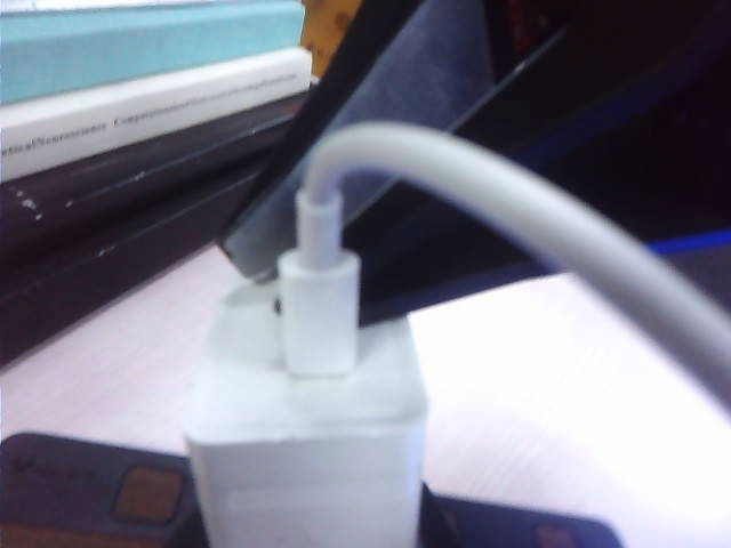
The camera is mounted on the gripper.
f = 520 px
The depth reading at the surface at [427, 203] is 3 inches.
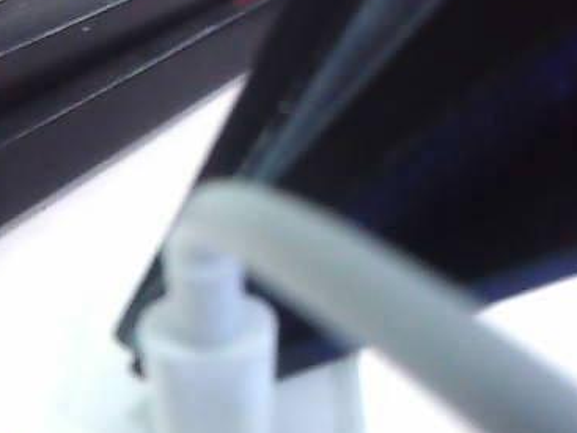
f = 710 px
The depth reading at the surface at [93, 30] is 10 inches.
